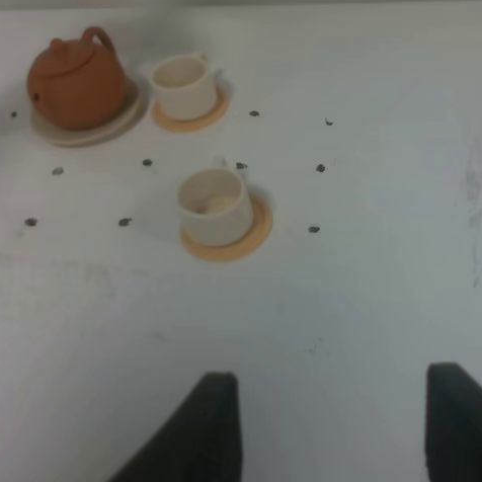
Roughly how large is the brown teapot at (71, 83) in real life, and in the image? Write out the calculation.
Real span ≈ 8.6 cm
Edges: (31, 100), (120, 64)
Apparent span = √((120 − 31)² + (100 − 64)²) = 96 px
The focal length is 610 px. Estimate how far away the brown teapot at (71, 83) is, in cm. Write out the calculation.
Depth = focal length × real span / apparent span = 610 × 8.6 / 96 = 54.6 cm
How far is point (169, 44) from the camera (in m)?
0.68
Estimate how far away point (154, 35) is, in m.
0.70
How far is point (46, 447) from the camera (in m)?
0.39
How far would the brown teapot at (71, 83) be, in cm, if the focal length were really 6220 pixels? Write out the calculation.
Depth = focal length × real span / apparent span = 6220 × 8.6 / 96 = 557.2 cm
